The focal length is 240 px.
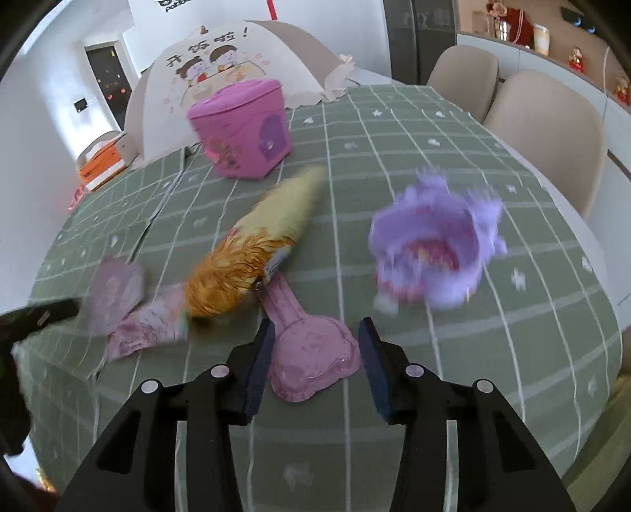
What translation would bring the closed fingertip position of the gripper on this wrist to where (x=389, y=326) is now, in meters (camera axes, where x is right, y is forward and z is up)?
(0.039, -0.003, 0.003)

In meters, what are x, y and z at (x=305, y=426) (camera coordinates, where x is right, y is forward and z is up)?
(-0.005, 0.102, -0.081)

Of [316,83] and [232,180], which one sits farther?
[316,83]

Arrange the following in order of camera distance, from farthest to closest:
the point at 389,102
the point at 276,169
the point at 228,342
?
the point at 389,102 > the point at 276,169 > the point at 228,342

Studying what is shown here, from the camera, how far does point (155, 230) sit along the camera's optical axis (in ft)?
0.72

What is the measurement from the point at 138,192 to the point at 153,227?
14.2 centimetres

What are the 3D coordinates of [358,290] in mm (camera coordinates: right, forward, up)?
(25, 142, -15)

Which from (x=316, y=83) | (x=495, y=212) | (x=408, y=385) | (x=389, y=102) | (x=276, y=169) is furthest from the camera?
(x=316, y=83)

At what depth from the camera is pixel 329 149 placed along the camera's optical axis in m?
0.24

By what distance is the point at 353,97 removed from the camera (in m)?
0.35

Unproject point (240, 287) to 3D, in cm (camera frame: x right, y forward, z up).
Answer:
(-3.9, 12.2, -1.2)

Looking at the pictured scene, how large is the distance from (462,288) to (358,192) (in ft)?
0.41

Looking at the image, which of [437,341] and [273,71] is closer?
[437,341]

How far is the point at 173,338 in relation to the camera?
134mm

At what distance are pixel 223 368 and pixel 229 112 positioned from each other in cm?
18.6

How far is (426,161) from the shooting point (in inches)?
8.22

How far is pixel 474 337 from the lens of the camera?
11.1cm

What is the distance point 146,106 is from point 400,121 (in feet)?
1.49

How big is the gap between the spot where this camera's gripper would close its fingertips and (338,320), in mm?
14

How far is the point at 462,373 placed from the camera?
0.10 m

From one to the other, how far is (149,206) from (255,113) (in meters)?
0.19

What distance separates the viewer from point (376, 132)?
25.7 cm

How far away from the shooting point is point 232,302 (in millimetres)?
122

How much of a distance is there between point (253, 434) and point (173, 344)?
8.3 cm

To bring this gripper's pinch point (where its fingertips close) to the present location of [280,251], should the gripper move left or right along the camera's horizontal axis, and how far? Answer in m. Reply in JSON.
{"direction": "left", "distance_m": 0.021}

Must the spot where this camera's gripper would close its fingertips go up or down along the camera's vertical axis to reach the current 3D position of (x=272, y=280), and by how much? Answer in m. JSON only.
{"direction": "up", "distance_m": 0.027}

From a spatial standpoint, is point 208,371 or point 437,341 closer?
point 208,371
